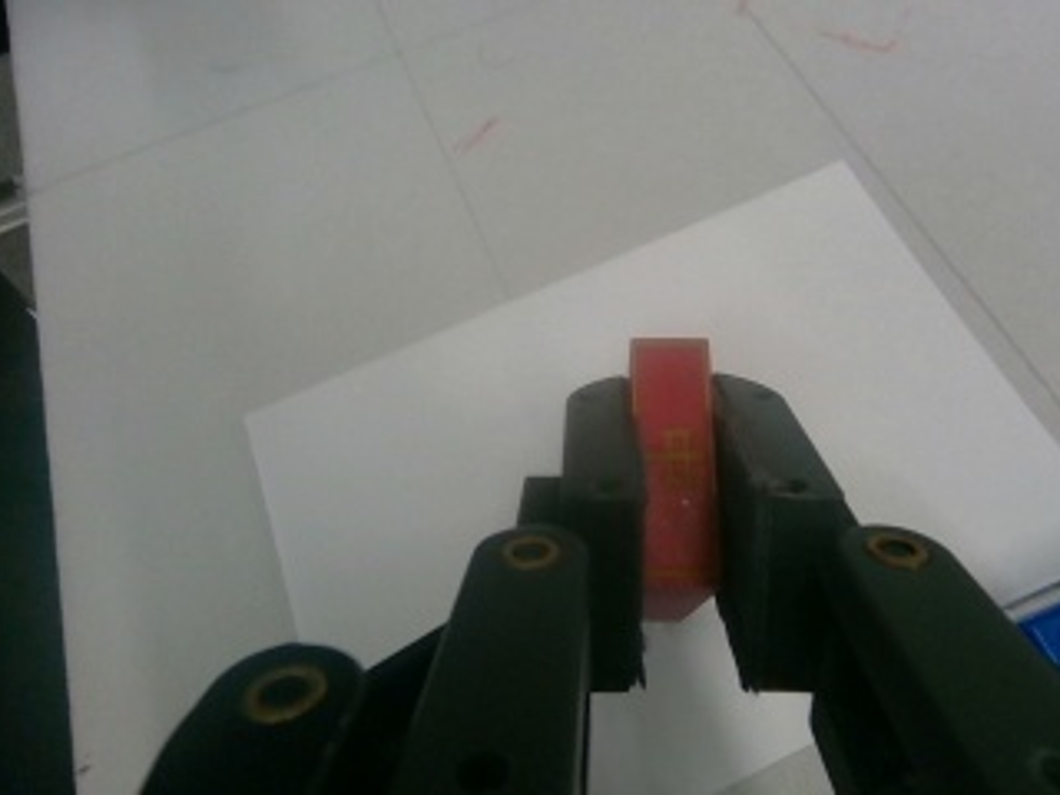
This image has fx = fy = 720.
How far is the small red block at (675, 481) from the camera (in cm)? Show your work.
Real size ≈ 3.9 cm
Edges: (669, 341), (682, 619)
Size in pixels = sqrt((682 - 669)^2 + (619 - 341)^2) = 278 px
Distance = focal length * real size / size in pixels = 720 * 3.9 / 278 = 10.1 cm
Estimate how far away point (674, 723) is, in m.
0.125
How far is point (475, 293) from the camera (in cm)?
16.6
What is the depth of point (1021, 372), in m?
0.146
